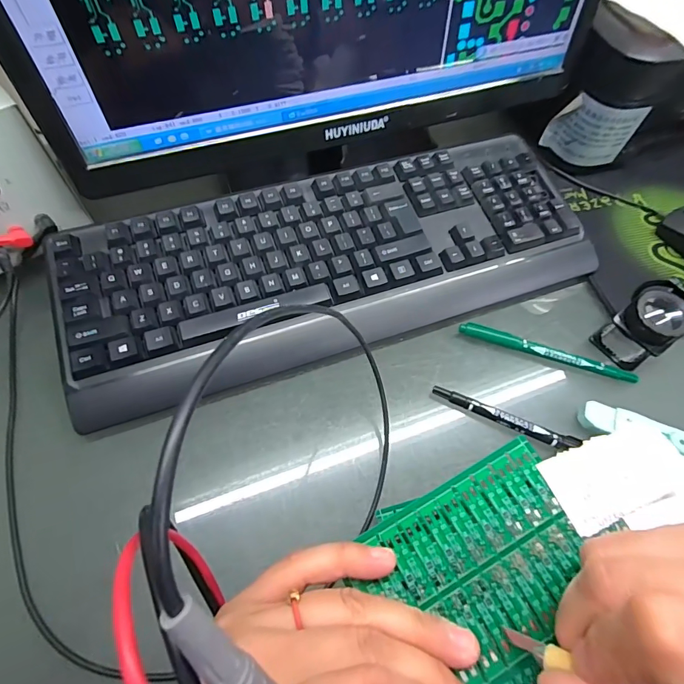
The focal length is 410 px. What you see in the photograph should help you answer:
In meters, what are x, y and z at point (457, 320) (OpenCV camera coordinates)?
(0.097, -0.018, 0.344)

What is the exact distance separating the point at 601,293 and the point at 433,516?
293 mm

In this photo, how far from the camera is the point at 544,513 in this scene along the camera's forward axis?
0.176m

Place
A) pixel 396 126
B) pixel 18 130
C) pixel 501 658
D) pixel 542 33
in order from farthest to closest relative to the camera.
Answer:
1. pixel 396 126
2. pixel 542 33
3. pixel 18 130
4. pixel 501 658

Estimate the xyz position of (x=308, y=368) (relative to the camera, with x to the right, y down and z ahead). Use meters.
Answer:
(-0.026, 0.021, 0.317)

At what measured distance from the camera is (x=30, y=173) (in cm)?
29.4

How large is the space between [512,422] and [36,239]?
38.2 centimetres

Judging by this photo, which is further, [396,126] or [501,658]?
[396,126]

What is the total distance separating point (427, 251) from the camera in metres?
0.341

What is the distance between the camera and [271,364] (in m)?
0.312

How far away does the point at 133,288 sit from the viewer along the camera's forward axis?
30.1 centimetres

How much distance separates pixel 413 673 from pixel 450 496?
6.6cm

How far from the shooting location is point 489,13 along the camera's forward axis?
1.042 ft

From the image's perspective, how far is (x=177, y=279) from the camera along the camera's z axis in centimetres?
30.6

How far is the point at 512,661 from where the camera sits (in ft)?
0.515

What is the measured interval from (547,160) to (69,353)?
0.479 metres

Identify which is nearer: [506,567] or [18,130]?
[506,567]

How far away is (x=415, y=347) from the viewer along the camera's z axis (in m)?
0.331

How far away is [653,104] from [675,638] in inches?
17.78

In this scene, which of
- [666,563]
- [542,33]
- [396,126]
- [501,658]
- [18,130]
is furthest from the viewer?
[396,126]

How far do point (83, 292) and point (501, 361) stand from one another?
0.320 meters

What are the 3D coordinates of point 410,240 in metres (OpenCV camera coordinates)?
(0.058, -0.085, 0.343)

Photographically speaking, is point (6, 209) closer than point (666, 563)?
No
